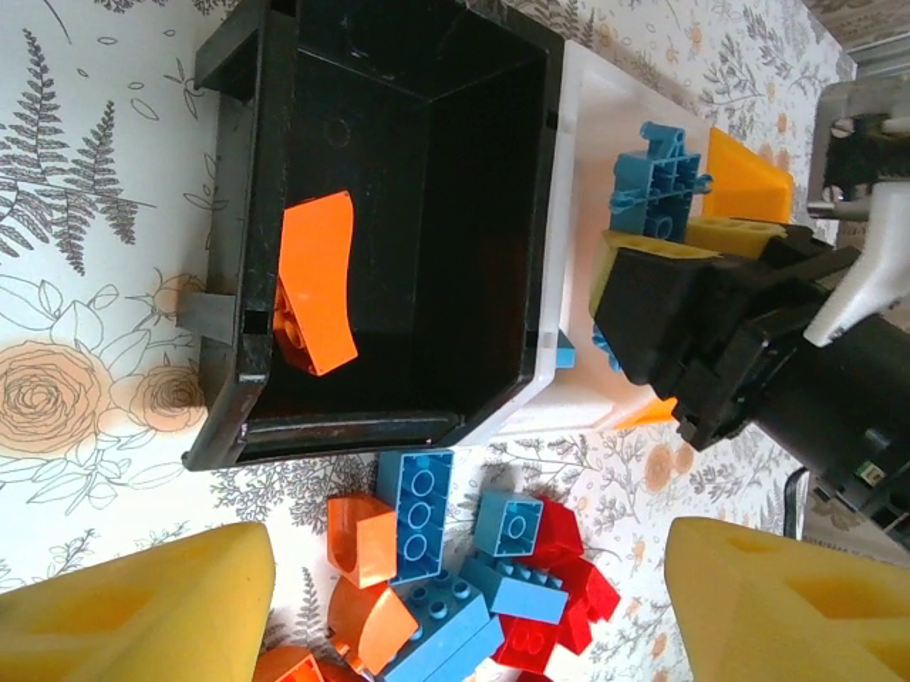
For the blue brick located at (519, 590) to get to the curved orange brick located at (371, 624), it must be dragged across the image to the left.
Horizontal direction the black bin located at (413, 105) must be moved in the image to align with the gripper: right.
Vertical direction of the blue brick located at (519, 590) from the black bin located at (413, 105) in the frame: down
Looking at the image, the black bin located at (413, 105) is positioned relative to the curved orange brick located at (371, 624) in this vertical direction: up.
